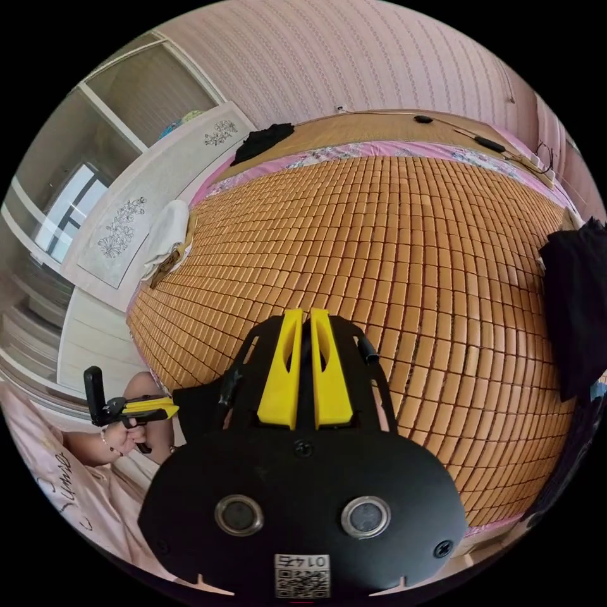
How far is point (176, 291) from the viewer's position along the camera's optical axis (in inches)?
21.38

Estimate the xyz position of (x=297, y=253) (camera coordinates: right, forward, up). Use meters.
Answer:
(-0.017, 0.393, 0.128)

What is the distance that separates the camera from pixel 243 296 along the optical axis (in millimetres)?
398

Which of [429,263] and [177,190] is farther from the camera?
[177,190]

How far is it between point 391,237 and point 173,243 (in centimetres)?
75.4

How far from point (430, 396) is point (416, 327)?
0.337 feet

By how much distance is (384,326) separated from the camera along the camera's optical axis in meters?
0.26

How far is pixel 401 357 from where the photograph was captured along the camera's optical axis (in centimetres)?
22.9

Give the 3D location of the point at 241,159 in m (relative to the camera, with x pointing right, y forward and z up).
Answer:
(-0.485, 1.024, 1.159)

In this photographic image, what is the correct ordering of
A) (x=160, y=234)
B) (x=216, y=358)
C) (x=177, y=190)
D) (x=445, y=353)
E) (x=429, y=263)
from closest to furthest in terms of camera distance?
(x=445, y=353) < (x=429, y=263) < (x=216, y=358) < (x=160, y=234) < (x=177, y=190)

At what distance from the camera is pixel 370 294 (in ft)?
0.95

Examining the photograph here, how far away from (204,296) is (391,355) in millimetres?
477

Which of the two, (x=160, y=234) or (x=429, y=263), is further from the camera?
(x=160, y=234)

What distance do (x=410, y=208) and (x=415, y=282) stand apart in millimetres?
205

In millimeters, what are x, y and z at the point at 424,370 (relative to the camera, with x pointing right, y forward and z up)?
(168, 208, -85)

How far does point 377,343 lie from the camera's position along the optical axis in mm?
251

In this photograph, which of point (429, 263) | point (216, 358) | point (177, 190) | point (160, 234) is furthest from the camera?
point (177, 190)

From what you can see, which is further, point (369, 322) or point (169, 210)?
point (169, 210)

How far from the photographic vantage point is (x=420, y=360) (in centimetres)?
21.5

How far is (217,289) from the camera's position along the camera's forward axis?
1.462 ft

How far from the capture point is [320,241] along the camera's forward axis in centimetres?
38.1

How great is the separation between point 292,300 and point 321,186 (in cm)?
39.1

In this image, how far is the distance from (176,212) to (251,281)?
2.021 ft
